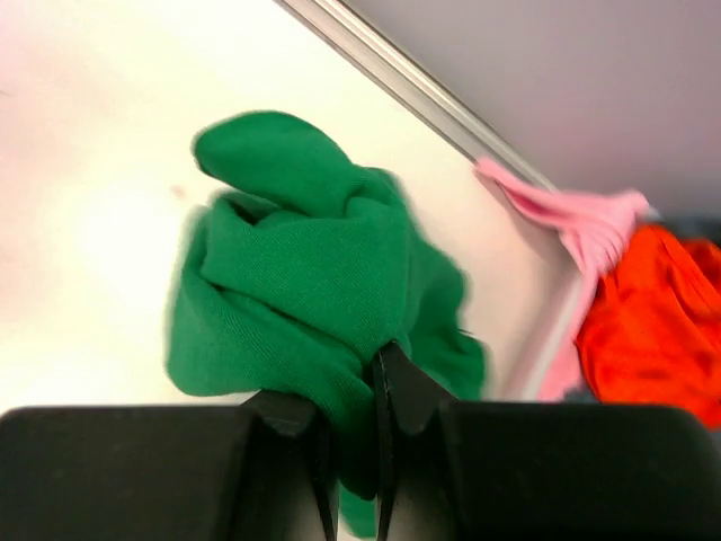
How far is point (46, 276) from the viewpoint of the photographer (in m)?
0.419

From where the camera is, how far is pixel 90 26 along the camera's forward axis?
1.551ft

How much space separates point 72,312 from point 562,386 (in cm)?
50.6

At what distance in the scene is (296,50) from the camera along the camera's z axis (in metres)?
0.530

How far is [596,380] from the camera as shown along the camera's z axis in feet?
1.531

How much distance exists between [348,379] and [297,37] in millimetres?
538

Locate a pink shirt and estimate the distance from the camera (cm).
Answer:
(575, 214), 48.0 cm

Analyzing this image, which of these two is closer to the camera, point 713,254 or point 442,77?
point 713,254

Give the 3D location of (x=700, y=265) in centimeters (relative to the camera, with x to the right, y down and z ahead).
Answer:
(36.3, -0.3, 46.3)

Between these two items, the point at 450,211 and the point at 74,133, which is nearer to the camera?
the point at 74,133

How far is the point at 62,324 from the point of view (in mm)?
416

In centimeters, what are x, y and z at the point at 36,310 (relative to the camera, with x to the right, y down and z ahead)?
(-30.1, 3.9, 41.3)

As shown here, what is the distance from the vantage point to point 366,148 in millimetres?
529

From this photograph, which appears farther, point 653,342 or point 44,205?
point 653,342

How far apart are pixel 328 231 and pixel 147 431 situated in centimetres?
8.4

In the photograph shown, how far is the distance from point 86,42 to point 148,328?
1.031 feet

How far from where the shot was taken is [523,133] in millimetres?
536

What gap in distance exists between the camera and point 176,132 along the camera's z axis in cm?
47.5
